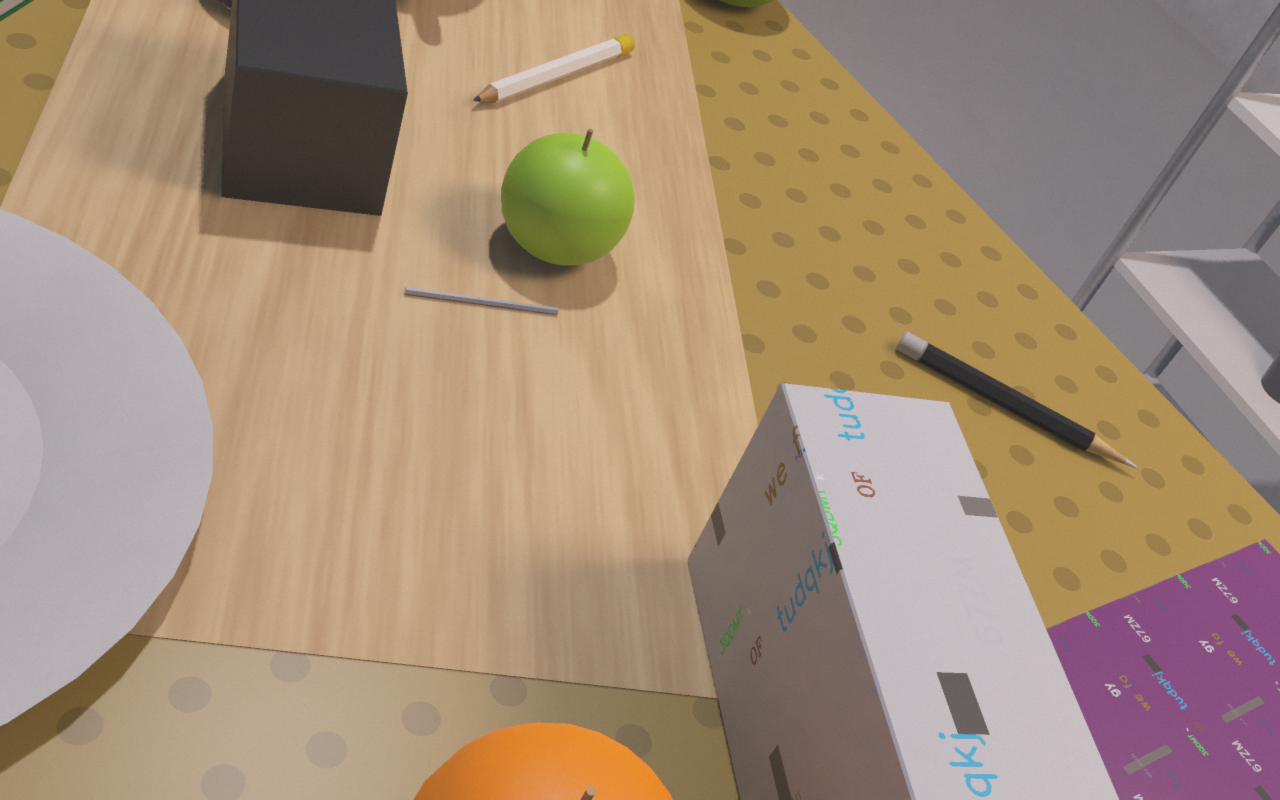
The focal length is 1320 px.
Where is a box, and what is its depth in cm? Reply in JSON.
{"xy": [312, 103], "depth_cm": 54.2}
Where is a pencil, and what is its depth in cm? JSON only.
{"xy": [1007, 397], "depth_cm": 62.7}
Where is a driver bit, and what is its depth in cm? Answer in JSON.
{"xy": [481, 301], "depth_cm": 56.8}
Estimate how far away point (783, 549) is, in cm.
42.4
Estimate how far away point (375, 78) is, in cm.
54.6
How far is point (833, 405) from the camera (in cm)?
43.8
